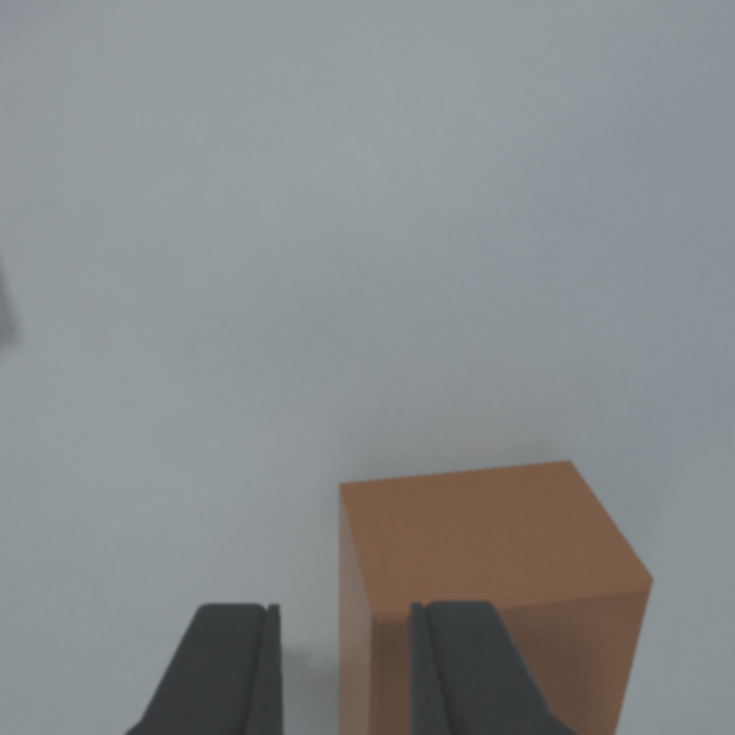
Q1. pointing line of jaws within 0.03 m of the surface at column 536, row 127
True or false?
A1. false

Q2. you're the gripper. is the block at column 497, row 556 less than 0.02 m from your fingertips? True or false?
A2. false

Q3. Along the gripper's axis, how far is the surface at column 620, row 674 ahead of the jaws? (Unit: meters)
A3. 0.021 m

